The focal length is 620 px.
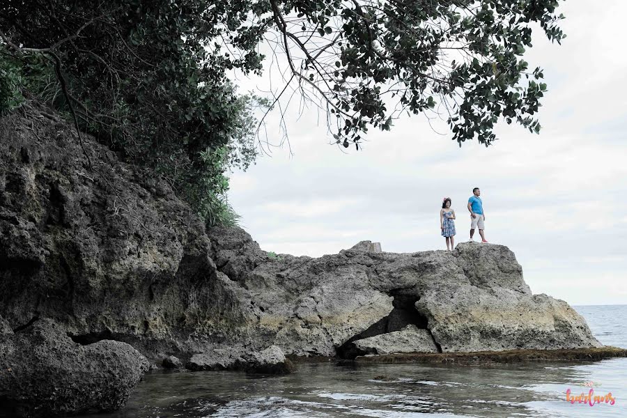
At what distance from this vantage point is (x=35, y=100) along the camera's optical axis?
11.9m

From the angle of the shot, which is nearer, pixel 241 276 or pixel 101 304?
pixel 101 304

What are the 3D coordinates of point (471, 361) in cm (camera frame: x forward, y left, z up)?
(1459, -369, -356)

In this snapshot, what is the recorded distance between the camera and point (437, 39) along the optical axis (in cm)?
852

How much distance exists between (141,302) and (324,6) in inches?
307

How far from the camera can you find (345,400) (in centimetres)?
942

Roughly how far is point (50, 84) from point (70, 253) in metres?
5.31

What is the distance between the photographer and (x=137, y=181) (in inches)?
537

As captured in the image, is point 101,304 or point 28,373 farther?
point 101,304

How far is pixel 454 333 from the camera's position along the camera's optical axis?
1580 cm

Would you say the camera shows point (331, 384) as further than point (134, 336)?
No

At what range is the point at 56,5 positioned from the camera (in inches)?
404

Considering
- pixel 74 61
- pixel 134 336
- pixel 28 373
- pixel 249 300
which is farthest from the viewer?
pixel 249 300

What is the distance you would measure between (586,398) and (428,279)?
23.8ft

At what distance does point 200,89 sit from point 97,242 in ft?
12.1

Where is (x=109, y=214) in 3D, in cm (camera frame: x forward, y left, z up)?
(1212, 398, -12)

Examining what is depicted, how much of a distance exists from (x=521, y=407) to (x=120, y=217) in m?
8.01

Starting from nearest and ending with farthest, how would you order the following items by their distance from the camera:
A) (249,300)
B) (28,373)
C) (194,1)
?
(28,373)
(194,1)
(249,300)

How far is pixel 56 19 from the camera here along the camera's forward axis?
976 cm

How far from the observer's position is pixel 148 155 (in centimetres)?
1201

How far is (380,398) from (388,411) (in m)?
1.07

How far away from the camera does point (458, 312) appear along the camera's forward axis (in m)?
16.0

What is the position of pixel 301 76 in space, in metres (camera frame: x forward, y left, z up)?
(8.48, 0.17, 1.80)
